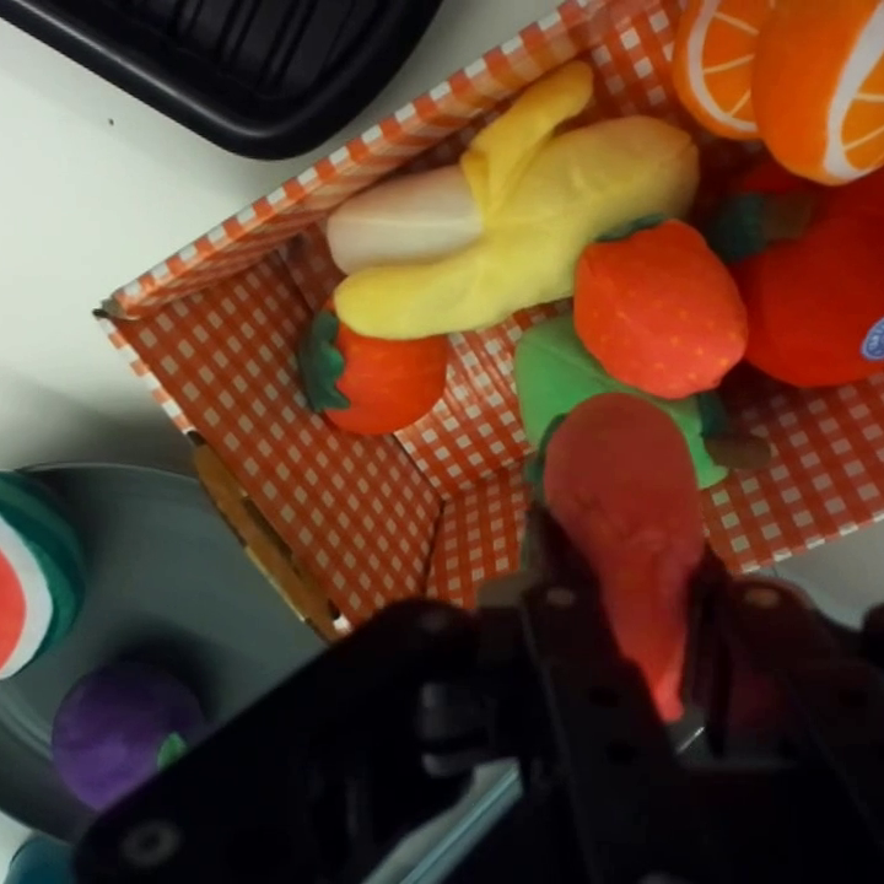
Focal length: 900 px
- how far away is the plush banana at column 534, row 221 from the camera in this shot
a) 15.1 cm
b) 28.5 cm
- b
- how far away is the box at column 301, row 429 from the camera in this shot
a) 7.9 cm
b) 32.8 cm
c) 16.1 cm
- b
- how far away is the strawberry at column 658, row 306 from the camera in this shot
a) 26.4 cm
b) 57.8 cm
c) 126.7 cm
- a
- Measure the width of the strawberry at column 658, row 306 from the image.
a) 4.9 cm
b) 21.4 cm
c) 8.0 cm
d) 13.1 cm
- a
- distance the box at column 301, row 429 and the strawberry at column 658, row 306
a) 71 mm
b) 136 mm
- b
